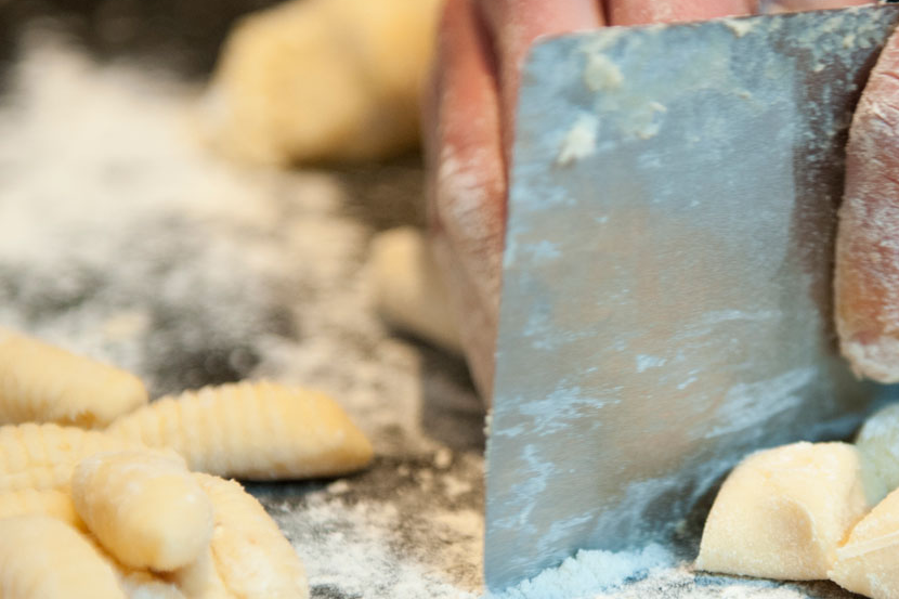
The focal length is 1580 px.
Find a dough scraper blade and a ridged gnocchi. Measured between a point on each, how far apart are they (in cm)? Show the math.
Dough scraper blade: at (715, 281), depth ≈ 18.1 cm
Ridged gnocchi: at (251, 431), depth ≈ 19.3 cm
Offset across the image ≈ 5.9 cm
Depth offset = 19.3 - 18.1 = 1.2 cm
Distance = √(offset across the image² + depth offset²) = √(5.9² + 1.2²) = 6.0 cm
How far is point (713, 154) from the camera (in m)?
0.17
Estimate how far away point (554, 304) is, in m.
0.17
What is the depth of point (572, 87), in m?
0.16
